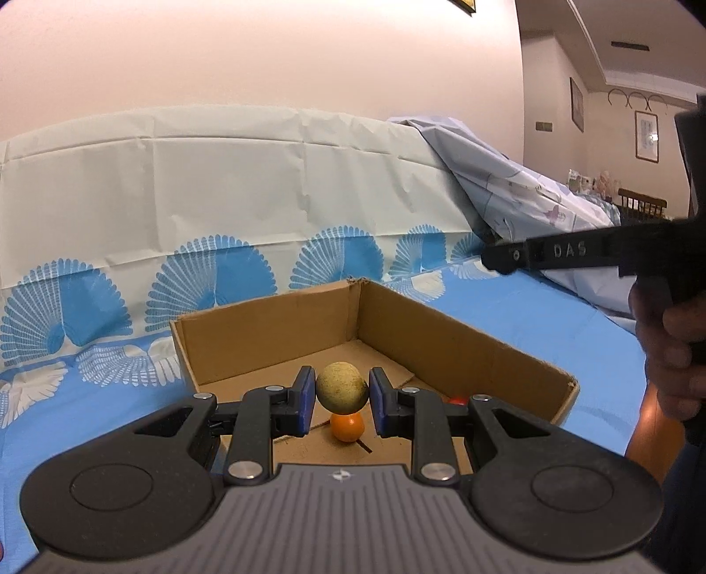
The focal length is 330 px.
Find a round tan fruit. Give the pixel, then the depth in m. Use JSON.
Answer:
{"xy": [341, 387], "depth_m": 0.138}

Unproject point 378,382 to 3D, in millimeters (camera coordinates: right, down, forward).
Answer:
(13, 34, 126)

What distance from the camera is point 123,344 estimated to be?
18.97 inches

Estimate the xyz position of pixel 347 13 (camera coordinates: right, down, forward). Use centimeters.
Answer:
(1.1, -90.8, 76.5)

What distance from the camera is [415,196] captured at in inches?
35.39

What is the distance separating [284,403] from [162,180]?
0.550m

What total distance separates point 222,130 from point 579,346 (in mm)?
836

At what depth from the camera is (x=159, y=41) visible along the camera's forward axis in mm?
498

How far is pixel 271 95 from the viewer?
2.380ft

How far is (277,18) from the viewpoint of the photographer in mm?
649

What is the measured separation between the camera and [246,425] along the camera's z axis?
3.09 inches

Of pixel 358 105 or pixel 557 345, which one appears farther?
pixel 358 105

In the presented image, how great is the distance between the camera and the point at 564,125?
7.602 ft

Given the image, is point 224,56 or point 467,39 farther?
point 467,39

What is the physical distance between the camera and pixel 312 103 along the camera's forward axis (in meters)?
0.804

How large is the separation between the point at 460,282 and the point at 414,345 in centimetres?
49.9

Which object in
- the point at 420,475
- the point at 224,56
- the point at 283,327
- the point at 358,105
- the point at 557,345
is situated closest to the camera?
the point at 420,475

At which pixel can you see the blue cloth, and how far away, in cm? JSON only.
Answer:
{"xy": [552, 317], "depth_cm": 66.7}

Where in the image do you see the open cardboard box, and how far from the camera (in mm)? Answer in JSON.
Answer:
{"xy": [441, 326], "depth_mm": 389}

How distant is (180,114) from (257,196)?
9.25 inches

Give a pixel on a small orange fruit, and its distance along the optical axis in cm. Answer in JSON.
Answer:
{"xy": [348, 428], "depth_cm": 32.0}
